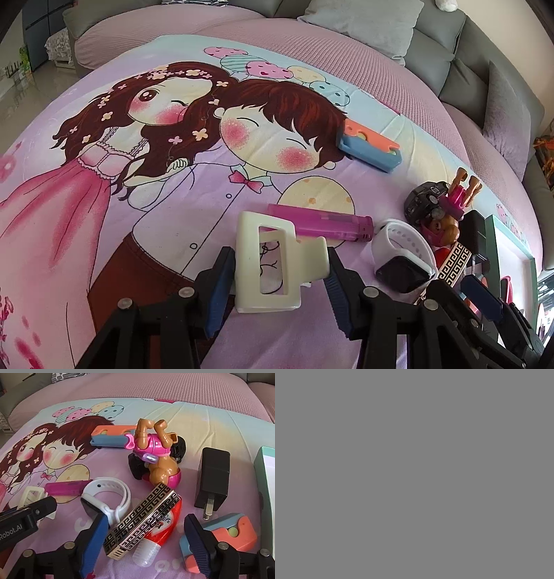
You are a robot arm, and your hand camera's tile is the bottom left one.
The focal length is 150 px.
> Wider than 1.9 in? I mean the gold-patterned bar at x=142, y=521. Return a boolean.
False
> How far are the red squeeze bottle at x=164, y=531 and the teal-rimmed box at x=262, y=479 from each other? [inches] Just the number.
4.7
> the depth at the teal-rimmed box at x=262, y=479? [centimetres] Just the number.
12.9
